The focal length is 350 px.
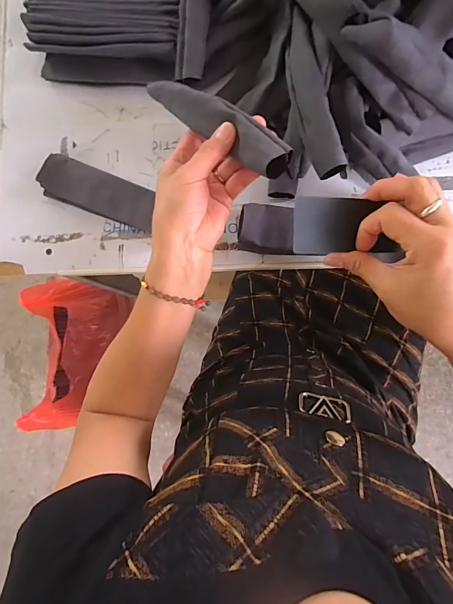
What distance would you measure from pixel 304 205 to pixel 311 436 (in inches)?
7.60

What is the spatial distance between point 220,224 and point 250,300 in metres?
0.33

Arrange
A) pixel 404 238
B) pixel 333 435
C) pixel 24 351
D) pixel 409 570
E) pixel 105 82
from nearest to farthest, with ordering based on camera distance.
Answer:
pixel 409 570 → pixel 404 238 → pixel 333 435 → pixel 105 82 → pixel 24 351

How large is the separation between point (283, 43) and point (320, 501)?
1.453ft

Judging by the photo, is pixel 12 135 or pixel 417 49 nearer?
pixel 417 49

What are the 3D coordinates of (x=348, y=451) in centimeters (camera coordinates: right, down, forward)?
(10.2, 12.5, 29.0)

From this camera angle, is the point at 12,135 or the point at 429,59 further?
the point at 12,135

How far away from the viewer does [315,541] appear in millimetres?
209

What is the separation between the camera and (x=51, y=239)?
44.0 centimetres

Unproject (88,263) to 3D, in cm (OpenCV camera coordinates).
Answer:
(-17.2, -4.8, 43.5)

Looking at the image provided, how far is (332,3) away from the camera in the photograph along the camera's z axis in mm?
322

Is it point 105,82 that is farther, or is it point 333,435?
point 105,82

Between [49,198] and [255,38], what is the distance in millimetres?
317

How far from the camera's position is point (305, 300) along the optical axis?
647 millimetres

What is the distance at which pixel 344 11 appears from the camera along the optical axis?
1.052 ft

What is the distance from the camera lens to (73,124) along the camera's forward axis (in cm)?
45.4

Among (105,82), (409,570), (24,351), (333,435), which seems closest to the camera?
(409,570)

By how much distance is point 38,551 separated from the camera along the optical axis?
0.784 feet

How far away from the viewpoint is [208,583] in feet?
0.65

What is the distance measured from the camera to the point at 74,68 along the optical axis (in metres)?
0.45

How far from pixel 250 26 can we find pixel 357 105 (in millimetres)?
168

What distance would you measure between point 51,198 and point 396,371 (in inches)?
22.86

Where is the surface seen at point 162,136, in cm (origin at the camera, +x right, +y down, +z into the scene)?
(-8.1, -21.0, 44.4)
